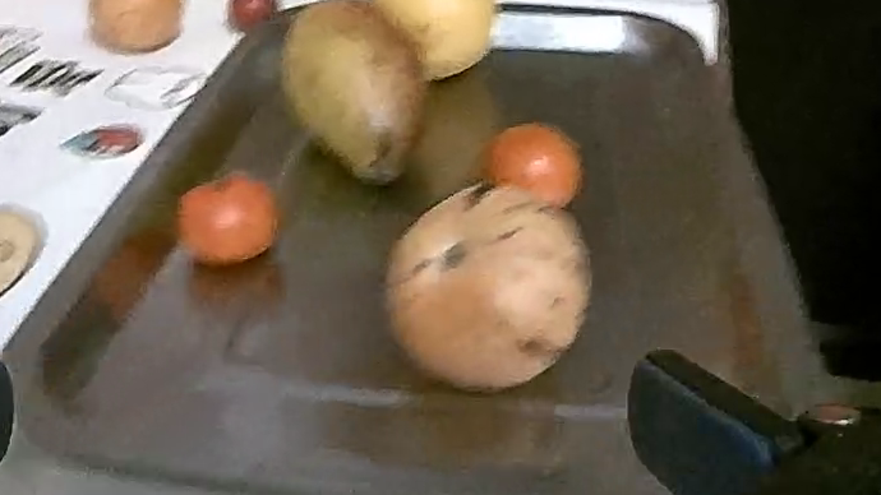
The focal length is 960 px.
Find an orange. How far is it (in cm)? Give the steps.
Location: (227, 217)
Edge pixels: (176, 239), (276, 206)
Size in the image = √((276 - 176)² + (239 - 206)²) = 105 px
Actual size ≈ 3.2 cm
Distance from the camera = focal length × actual size / size in the image = 960 × 3.2 / 105 = 29.3 cm
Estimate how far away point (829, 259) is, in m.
1.033
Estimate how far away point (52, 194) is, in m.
0.330
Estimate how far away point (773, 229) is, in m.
0.262
